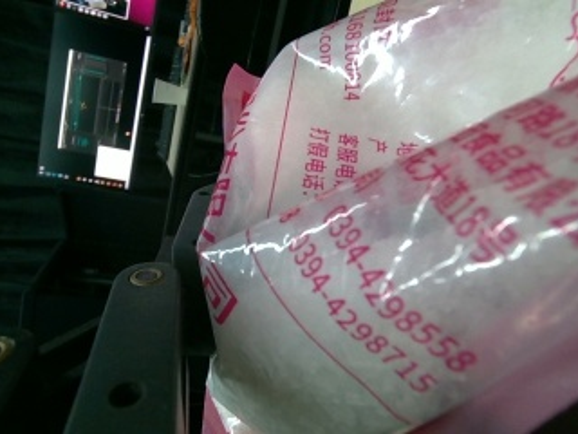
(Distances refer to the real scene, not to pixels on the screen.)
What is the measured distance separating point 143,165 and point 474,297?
169.8cm

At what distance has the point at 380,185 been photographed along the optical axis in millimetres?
72

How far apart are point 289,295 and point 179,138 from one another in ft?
3.828

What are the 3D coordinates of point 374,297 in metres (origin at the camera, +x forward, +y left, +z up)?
(0.069, -0.015, -0.014)

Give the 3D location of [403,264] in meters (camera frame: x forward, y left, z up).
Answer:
(0.068, -0.019, -0.008)

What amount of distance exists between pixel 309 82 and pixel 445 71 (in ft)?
0.113

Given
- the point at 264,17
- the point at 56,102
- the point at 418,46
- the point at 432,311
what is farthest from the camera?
the point at 56,102

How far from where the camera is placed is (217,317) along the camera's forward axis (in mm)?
81

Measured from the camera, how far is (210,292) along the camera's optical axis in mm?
81

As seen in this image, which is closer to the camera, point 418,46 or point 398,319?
point 398,319

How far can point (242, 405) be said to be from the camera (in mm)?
86

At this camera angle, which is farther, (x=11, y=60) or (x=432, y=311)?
(x=11, y=60)

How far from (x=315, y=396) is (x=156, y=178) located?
1.686m

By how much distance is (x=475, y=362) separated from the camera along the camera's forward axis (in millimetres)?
66

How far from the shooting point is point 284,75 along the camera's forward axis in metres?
0.112

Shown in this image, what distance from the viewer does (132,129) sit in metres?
1.541

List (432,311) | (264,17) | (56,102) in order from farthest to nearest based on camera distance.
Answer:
(56,102) → (264,17) → (432,311)

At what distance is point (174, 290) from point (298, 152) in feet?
0.170

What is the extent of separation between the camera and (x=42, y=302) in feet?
4.444

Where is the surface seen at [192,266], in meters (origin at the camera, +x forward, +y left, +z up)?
(0.089, 0.022, -0.012)

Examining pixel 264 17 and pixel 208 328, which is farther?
pixel 264 17

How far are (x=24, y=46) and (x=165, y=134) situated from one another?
795 millimetres

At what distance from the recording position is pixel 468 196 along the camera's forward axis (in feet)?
0.217
